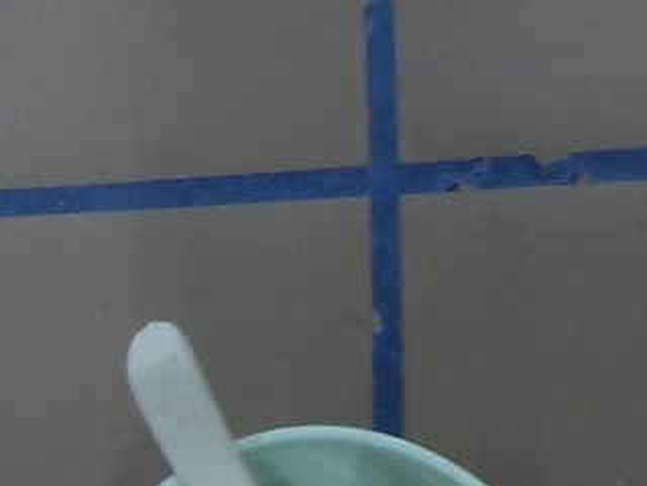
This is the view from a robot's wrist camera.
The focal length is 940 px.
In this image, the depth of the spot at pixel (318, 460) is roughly 10 inches.
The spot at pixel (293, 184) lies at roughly 12 inches from the camera.
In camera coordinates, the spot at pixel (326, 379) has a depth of 12 inches.
